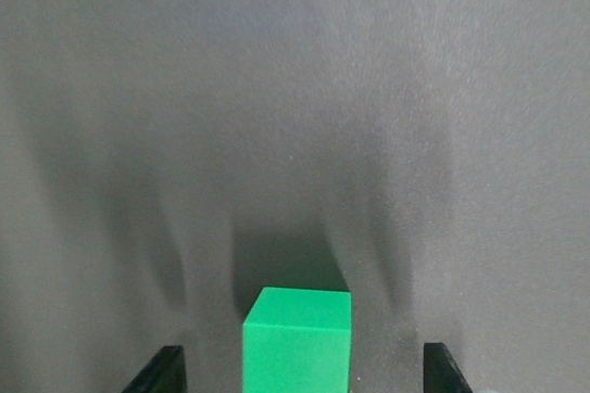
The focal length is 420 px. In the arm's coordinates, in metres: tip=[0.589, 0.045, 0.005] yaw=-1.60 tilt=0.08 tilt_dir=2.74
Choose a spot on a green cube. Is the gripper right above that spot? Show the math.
Green cube: at (297, 329)
Going straight down, the gripper lands at: (306, 373)
Gap right in the image ~ 0.001 m
Gap up in the image ~ 0.029 m
Image right, in the arm's axes = (cos(yaw), sin(yaw)) = (cos(-1.60), sin(-1.60)) = (-0.029, -1.000)
Image up, in the arm's axes = (-sin(yaw), cos(yaw)) = (1.000, -0.029)
Move = gap right * image right + gap up * image up = 0.001 * (-0.029, -1.000) + 0.029 * (1.000, -0.029) = (0.029, -0.002) m
Goal = tip + move = (0.589, 0.045) + (0.029, -0.002) = (0.618, 0.043) m
Length of the move = sqrt(0.029**2 + (-0.002)**2) = 0.029 m
Lined up (within 0.02 m)? 0.029 >= 0.02, so no
